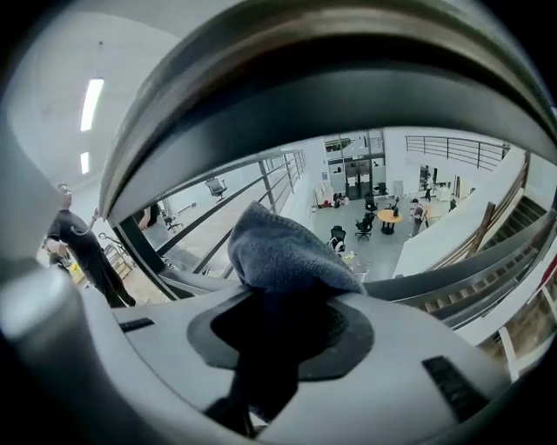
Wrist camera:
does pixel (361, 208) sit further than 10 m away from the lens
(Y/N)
N.
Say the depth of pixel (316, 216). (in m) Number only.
7.28
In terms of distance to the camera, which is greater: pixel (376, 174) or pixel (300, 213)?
pixel (376, 174)
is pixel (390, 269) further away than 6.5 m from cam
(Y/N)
N.
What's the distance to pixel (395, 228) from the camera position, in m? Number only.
4.58
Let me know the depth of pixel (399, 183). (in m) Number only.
6.00
